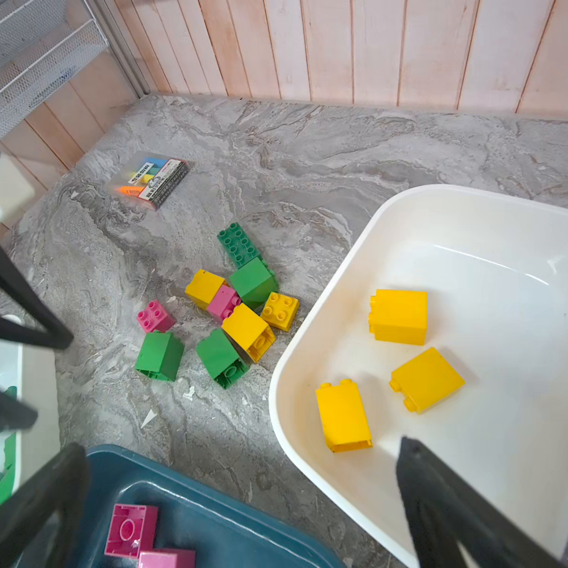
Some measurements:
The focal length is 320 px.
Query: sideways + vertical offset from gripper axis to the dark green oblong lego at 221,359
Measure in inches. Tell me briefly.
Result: Shift 0.5in to the left and 4.4in down.
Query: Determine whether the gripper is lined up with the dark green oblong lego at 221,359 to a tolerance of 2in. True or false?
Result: false
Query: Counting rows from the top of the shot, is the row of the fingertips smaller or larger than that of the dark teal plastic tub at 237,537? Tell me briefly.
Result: The row number is smaller for the fingertips.
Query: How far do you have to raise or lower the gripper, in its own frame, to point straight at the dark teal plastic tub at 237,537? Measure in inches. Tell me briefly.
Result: Shift 7.5in down.
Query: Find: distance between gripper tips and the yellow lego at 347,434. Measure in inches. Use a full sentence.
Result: The yellow lego at 347,434 is located 6.5in from the end effector's fingertips.
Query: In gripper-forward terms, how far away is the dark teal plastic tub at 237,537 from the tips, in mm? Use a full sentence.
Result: The forward offset of the dark teal plastic tub at 237,537 from the gripper's fingertips along the approach axis is 73mm.
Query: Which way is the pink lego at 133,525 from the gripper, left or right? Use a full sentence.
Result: In this image, the pink lego at 133,525 sits on the gripper's left.
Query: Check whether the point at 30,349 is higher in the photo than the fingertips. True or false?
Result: True.
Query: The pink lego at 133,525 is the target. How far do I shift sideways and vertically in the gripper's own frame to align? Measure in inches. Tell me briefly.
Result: Move the gripper 3.3in to the left and 7.7in down.
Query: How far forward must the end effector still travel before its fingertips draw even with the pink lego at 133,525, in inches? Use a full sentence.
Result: Measured along the approach axis, the fingertips are short of the pink lego at 133,525 by 3.3in.
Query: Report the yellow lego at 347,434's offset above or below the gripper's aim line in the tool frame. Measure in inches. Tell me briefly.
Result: It's 4.3in down in the gripper's frame.
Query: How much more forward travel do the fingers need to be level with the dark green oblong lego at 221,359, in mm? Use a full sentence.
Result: The dark green oblong lego at 221,359 lies ahead of the gripper tips, along the gripper axis, by 172mm.
